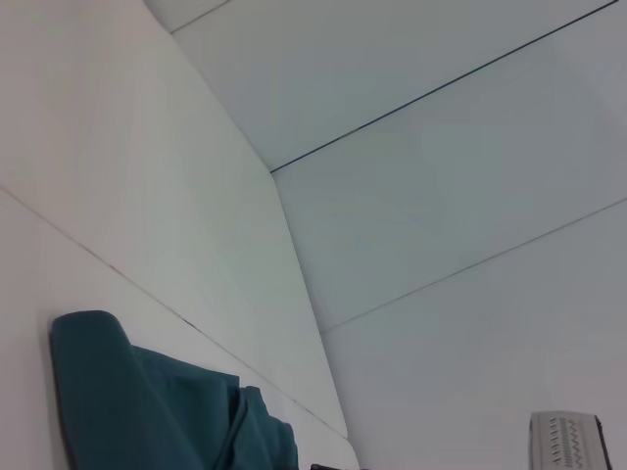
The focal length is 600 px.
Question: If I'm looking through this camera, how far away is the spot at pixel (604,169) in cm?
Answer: About 97.1 cm

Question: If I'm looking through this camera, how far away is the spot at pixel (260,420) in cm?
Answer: About 57.8 cm

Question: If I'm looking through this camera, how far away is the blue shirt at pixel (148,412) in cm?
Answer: About 35.2 cm

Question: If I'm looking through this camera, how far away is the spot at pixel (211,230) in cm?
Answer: About 72.2 cm

